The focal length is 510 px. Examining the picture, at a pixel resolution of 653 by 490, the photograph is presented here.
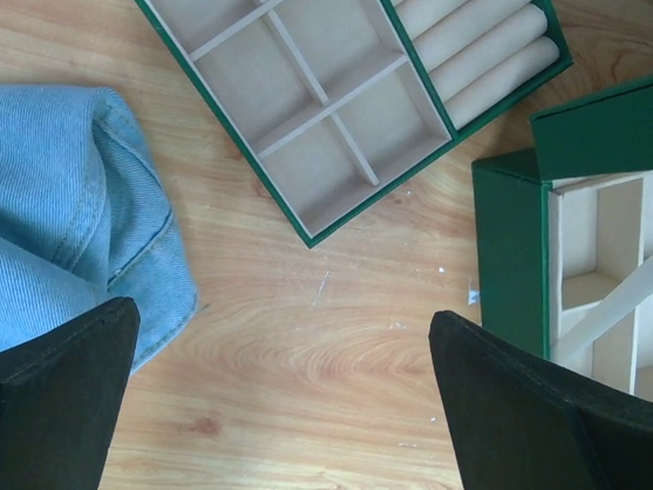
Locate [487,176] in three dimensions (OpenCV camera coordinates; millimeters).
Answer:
(81, -35, 267)

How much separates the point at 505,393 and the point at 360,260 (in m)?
0.181

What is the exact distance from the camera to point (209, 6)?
219 millimetres

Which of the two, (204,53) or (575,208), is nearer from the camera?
(204,53)

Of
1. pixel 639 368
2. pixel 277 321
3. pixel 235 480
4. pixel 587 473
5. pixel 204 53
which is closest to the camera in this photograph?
pixel 587 473

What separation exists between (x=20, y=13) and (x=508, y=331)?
0.284 metres

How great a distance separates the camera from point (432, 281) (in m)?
0.296

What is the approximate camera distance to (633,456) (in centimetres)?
6.5

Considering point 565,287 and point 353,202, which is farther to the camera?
point 565,287

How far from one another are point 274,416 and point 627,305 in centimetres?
19.1

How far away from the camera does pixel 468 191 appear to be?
28.4 centimetres

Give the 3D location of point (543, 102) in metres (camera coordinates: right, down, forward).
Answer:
(0.114, -0.076, 0.279)

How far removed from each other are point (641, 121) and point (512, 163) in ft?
0.292

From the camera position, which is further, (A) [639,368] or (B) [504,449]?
(A) [639,368]

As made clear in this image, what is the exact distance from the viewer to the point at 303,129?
235 millimetres

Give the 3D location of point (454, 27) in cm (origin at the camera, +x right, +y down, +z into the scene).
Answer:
(5.7, -9.9, 23.5)

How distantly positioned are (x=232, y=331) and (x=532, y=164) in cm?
17.4

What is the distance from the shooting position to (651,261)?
18.4cm

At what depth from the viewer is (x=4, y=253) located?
0.173 m

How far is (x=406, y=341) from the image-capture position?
0.304 meters

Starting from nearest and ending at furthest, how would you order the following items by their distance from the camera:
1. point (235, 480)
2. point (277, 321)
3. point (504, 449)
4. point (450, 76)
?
point (504, 449)
point (450, 76)
point (277, 321)
point (235, 480)

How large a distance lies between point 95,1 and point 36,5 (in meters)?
0.024

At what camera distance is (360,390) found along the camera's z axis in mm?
307
